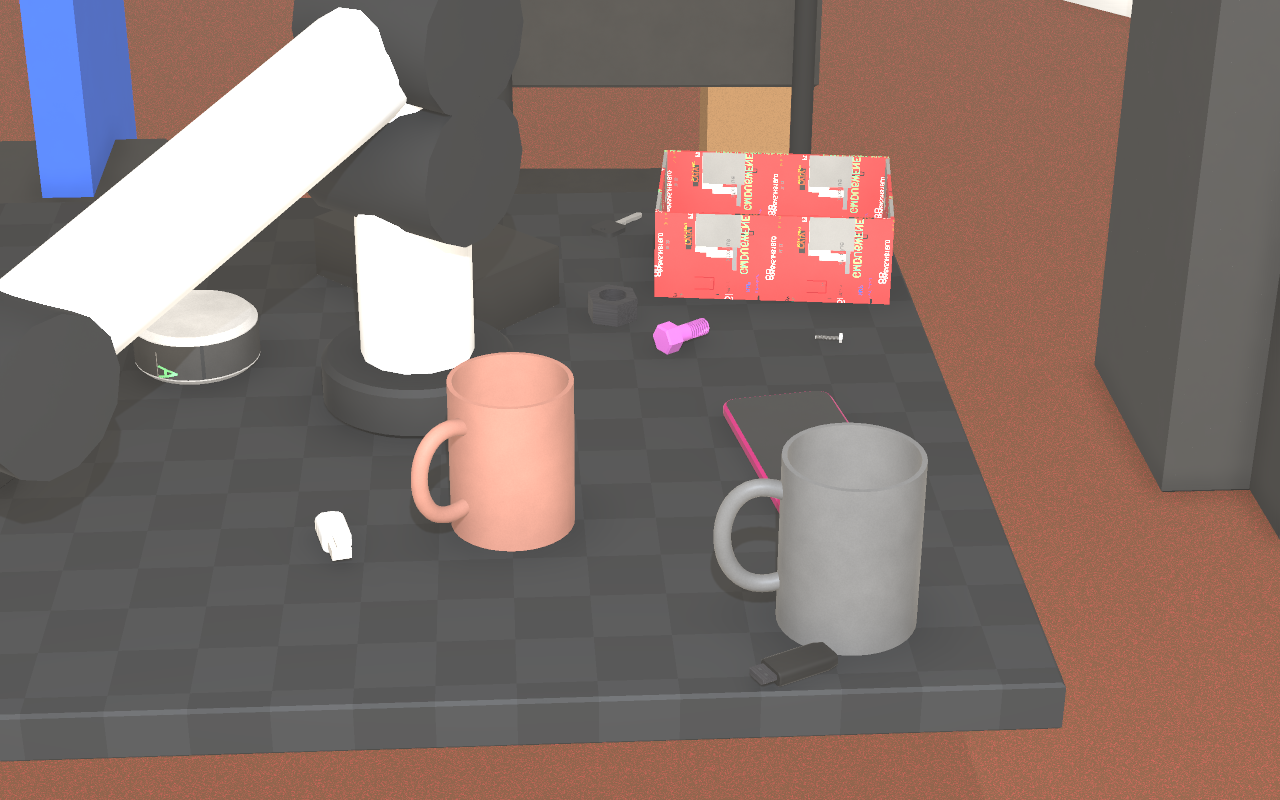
Q: How far are the can @ <200, 339> and the mug @ <505, 452> from each other? [m] Roughly is fine.
A: 0.3 metres.
Q: I need to know: is the can @ <200, 339> nearer the camera than the plug @ <795, 664> is? Return a boolean.
A: False
Q: What's the depth to the mug @ <505, 452>? [m] Roughly is fine.
A: 1.4 metres.
Q: How far would I have to move to get from the plug @ <795, 664> to the point at <1029, 248> in a straight line? [m] Roughly is fine.
A: 2.8 metres.
Q: What's the camera depth reading for the point at <209, 364>? [m] Roughly is fine.
A: 1.6 metres.
Q: Of the point at <640, 187> and the point at <1029, 248>, which sits deeper in the scene?
A: The point at <1029, 248>.
Q: Tell me if the point at <1168, 91> is beyond 1.3 metres from the camera. Return a boolean.
A: True
Q: Now find how far the point at <882, 130> is from the point at <1168, 91>. [m] Roughly is fine.
A: 1.3 metres.
